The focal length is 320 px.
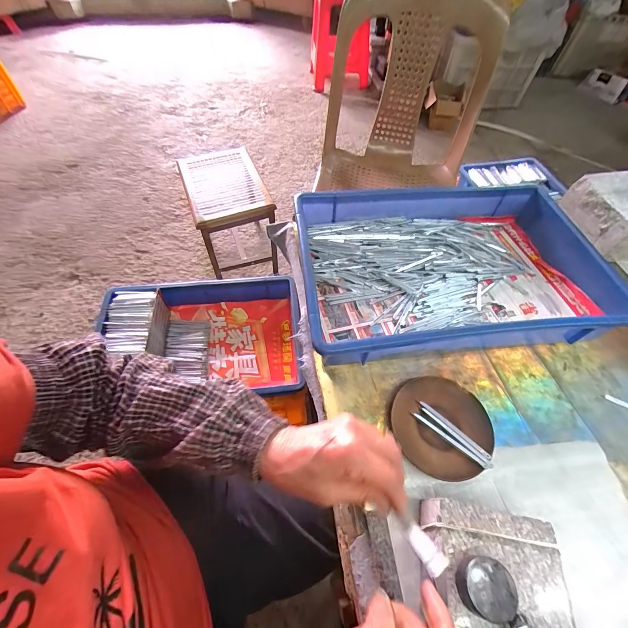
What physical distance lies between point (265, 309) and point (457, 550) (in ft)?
2.025

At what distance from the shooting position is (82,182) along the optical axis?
1489mm

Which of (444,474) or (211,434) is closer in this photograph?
(211,434)

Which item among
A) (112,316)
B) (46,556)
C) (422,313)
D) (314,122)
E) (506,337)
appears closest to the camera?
(46,556)

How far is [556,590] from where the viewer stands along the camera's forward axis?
254 millimetres

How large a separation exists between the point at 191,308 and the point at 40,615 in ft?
2.187

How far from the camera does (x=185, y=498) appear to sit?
1.198 feet

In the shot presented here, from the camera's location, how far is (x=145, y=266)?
1205mm

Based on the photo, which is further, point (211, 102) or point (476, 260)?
point (211, 102)

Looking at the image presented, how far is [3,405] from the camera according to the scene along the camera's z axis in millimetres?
215

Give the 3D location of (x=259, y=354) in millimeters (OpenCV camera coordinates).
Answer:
(-126, 93, 727)

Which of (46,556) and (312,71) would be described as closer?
(46,556)

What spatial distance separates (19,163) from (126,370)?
1955 mm

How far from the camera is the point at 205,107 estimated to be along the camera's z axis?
1829 mm

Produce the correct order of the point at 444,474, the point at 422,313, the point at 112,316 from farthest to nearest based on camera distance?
the point at 112,316 > the point at 422,313 > the point at 444,474

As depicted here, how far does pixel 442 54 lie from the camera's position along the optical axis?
1539mm

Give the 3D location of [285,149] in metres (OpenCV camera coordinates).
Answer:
(-0.146, -0.839, 1.620)

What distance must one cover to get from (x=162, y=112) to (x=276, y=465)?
85.10 inches

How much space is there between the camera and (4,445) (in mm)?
219

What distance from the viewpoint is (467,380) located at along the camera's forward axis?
16.42 inches

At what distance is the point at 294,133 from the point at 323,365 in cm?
164.3

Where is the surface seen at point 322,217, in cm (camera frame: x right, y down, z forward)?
(1.4, -16.2, 53.2)

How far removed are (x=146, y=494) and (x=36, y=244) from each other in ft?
4.505
